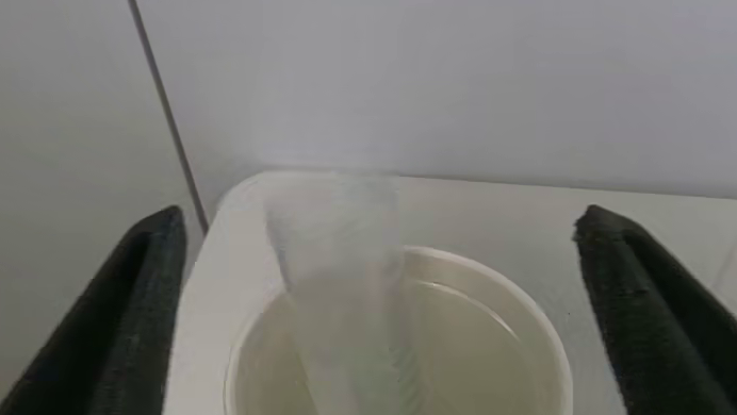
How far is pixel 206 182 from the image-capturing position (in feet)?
1.222

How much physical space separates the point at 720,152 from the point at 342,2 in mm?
177

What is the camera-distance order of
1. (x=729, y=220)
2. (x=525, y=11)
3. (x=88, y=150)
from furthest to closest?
(x=88, y=150) → (x=729, y=220) → (x=525, y=11)

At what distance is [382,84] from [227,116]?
0.080m

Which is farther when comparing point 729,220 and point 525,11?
point 729,220

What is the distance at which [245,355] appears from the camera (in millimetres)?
177

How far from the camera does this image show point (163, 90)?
33.5 centimetres

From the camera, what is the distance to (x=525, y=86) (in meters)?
0.302

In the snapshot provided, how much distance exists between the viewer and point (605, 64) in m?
0.289

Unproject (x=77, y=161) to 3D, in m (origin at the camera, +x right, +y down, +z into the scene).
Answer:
(-0.167, -0.026, 0.385)

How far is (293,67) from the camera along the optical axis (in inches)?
12.23

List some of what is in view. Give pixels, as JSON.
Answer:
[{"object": "almost drained tube", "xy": [353, 350]}]

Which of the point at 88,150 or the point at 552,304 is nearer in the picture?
the point at 552,304

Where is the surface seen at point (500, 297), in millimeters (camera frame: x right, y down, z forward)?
(32, 22, 171)

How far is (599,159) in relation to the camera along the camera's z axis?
12.70 inches

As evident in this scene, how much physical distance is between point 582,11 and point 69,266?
1.222 feet

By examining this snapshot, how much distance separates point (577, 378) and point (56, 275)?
373 mm

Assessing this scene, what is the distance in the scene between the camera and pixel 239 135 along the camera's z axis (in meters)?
0.344
